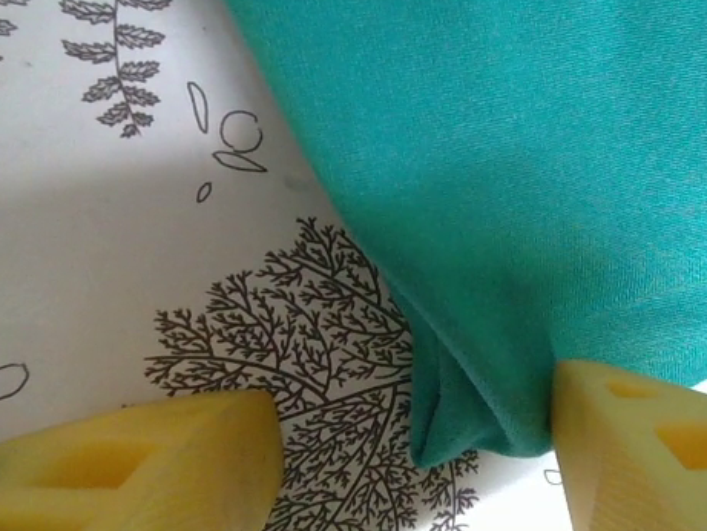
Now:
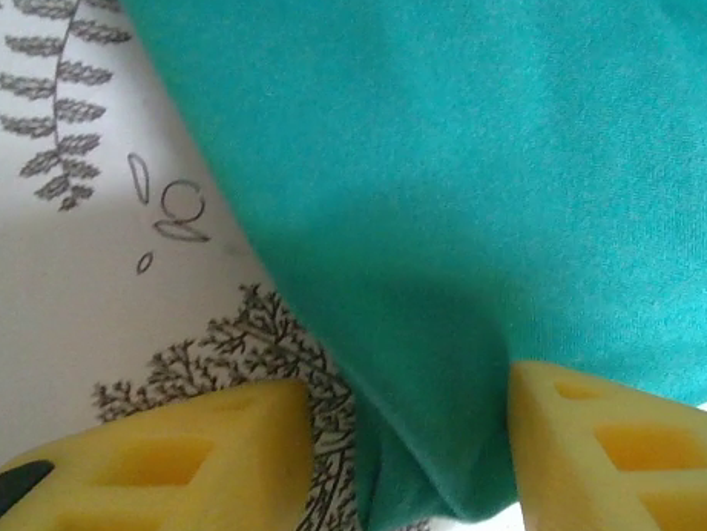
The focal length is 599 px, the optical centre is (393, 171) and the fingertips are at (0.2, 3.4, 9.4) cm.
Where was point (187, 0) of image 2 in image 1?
out of view
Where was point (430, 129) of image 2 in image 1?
[496, 59]
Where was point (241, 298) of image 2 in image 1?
[298, 231]
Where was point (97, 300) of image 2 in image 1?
[157, 228]
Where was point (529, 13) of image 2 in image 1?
out of view
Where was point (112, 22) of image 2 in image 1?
out of view
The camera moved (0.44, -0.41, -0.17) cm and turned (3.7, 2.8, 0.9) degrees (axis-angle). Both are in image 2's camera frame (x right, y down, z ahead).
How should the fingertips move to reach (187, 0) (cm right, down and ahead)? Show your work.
Same point in image 1: out of view, so can't triangulate
Depth ~ 7.8 cm
Right of the camera = (x - centre x) * depth / focal length = (187 - 393) * 7.8 / 599 = -2.7 cm
Down from the camera = (y - centre y) * depth / focal length = (0 - 171) * 7.8 / 599 = -2.2 cm
From the fingertips = (right, down, depth) - fingertips = (-2.7, -2.2, 7.8) - (0.2, 3.4, 9.4) = (-2.9, -5.6, -1.6) cm
Would the fingertips close on that exact spot? no
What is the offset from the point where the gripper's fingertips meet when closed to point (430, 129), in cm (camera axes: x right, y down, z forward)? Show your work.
Same point in image 1: (496, 59)
Lens distortion: small
With the camera's turn undone = (496, 59) rotated by (-3.7, -2.8, -0.9) degrees = (464, 98)
Parallax in x = 464 - 430 = 34 px
Pixels from centre = 464 - 393 = 71 px
Depth = (focal length * move right - pixels from centre * move ahead) / parallax = (599 * 0.44 - 71 * (-0.17)) / 34 = (263.56 - (-12.07)) / 34 = 275.63 / 34 = 8.1 cm
Right of the camera = (x - centre x) * depth / focal length = (430 - 393) * 8.1 / 599 = 0.5 cm
Down from the camera = (y - centre y) * depth / focal length = (129 - 171) * 8.1 / 599 = -0.6 cm
From the fingertips = (right, down, depth) - fingertips = (0.5, -0.6, 8.1) - (0.2, 3.4, 9.4) = (0.3, -4.0, -1.3) cm
Would the fingertips close on that exact spot? no
